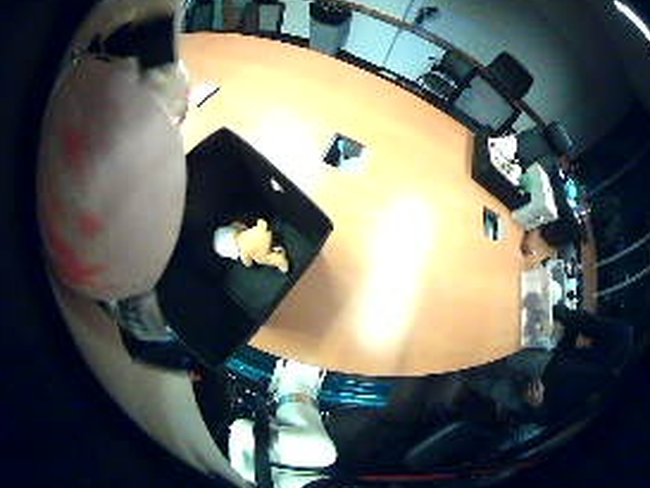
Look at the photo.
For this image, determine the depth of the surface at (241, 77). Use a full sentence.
From the lens, the surface at (241, 77) is about 24.8 inches away.
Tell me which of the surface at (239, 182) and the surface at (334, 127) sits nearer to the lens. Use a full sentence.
Of the surface at (239, 182) and the surface at (334, 127), the camera is closer to the surface at (239, 182).
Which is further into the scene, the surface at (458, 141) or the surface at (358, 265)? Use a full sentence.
Of the surface at (458, 141) and the surface at (358, 265), the one with the larger depth is the surface at (458, 141).
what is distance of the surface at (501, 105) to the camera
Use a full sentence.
The camera sees the surface at (501, 105) at a depth of 46.6 inches.
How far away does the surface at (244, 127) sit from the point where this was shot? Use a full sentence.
The surface at (244, 127) has a depth from the camera of 22.9 inches.
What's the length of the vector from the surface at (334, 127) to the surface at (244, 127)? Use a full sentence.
Taking depth into account, the surface at (334, 127) and the surface at (244, 127) are 14.7 inches apart.
